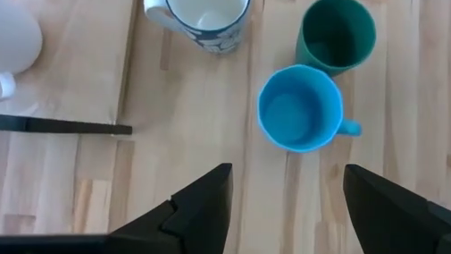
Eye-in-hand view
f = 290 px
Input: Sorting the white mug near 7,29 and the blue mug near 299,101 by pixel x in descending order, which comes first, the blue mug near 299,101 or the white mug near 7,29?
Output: The blue mug.
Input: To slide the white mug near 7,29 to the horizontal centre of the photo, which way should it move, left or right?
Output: Right.
